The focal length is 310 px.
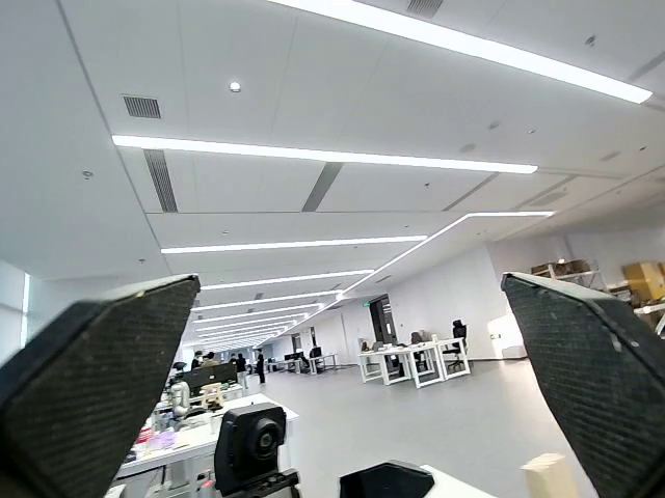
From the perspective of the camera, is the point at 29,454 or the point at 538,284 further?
the point at 538,284

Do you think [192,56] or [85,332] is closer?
[85,332]

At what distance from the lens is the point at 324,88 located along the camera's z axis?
2.071 meters

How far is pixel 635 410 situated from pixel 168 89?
92.54 inches

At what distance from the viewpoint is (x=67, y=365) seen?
0.170 ft

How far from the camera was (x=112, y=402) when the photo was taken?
0.061 meters

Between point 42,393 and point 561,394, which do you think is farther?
point 561,394

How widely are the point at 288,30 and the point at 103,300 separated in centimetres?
206.8

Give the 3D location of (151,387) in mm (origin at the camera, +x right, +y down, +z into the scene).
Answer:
(-45, 29, 73)

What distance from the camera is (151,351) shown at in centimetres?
7.3

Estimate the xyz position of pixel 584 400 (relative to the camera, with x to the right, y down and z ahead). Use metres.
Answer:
(0.048, 0.027, 0.063)

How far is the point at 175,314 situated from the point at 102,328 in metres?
0.024

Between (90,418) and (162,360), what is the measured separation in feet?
0.072

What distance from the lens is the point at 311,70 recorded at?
1.932m

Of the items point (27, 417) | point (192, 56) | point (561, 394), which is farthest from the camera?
point (192, 56)

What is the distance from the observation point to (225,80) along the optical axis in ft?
6.137

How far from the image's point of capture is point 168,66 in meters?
1.730

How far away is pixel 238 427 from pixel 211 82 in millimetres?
2136

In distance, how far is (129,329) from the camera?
0.218 feet

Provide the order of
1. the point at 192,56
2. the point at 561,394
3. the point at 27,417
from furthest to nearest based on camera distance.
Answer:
the point at 192,56 → the point at 561,394 → the point at 27,417

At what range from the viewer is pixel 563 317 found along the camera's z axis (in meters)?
0.069

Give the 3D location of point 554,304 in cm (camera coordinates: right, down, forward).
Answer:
(4.7, 0.9, 7.2)

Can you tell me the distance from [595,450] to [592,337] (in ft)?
0.071
